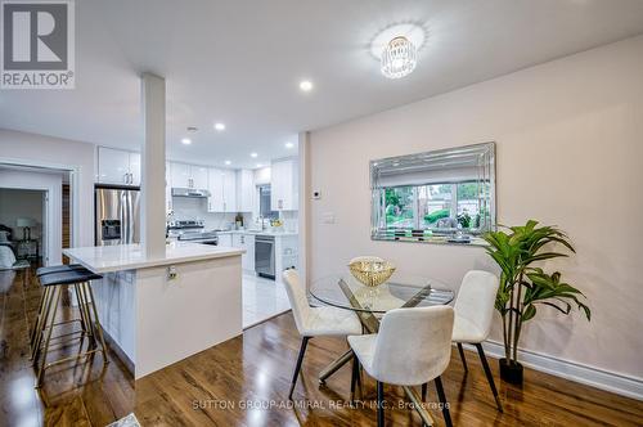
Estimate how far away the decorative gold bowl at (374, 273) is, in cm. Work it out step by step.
Edge pixels: (349, 268), (395, 268)
Physical size: about 36.3 cm
Apparent size = 395 - 349 = 46 px
Focal length: about 260 px
Distance = focal length * physical size / apparent size = 260 * 36.3 / 46 = 205.2 cm
